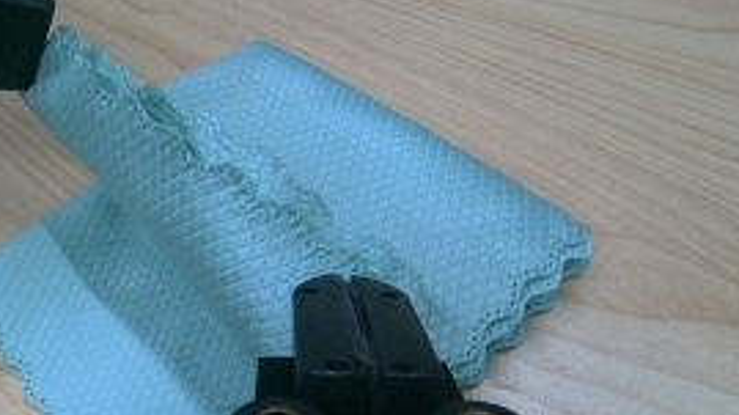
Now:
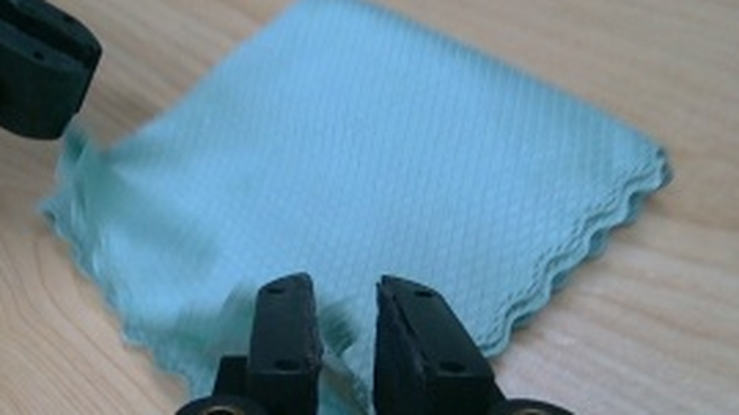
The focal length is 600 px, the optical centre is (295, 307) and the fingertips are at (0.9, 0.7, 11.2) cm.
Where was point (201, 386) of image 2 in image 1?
out of view
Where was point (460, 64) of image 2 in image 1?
[391, 123]
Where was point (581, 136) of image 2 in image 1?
[517, 202]
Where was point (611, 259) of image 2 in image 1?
[529, 348]
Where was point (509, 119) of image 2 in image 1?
[450, 182]
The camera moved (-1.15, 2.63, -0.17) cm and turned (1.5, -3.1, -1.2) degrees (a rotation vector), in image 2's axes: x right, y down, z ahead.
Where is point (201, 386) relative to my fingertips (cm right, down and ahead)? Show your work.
Same point in image 1: out of view, so can't triangulate
Depth by eye ~ 13.1 cm
Right of the camera = (x - centre x) * depth / focal length = (201 - 295) * 13.1 / 600 = -2.1 cm
Down from the camera = (y - centre y) * depth / focal length = (386 - 307) * 13.1 / 600 = 1.7 cm
From the fingertips = (right, down, depth) - fingertips = (-2.1, 1.7, 13.1) - (0.9, 0.7, 11.2) = (-3.0, 1.0, 1.9) cm
Would the fingertips close on that exact spot? maybe
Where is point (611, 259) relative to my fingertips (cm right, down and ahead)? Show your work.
Same point in image 1: (529, 348)
Lens distortion: small
With the camera's turn undone = (529, 348) rotated by (-1.5, 3.1, 1.2) degrees = (567, 370)
Disparity in y = 370 - 259 = 111 px
Pixels from centre = 370 - 307 = 63 px
Depth = (focal length * move down - pixels from centre * move ahead) / disparity = (600 * 2.63 - 63 * (-0.17)) / 111 = (1578 - (-10.71)) / 111 = 1588.71 / 111 = 14.3 cm
Right of the camera = (x - centre x) * depth / focal length = (611 - 295) * 14.3 / 600 = 7.5 cm
Down from the camera = (y - centre y) * depth / focal length = (259 - 307) * 14.3 / 600 = -1.1 cm
From the fingertips = (right, down, depth) - fingertips = (7.5, -1.1, 14.3) - (0.9, 0.7, 11.2) = (6.6, -1.8, 3.1) cm
Would the fingertips close on that exact spot? no
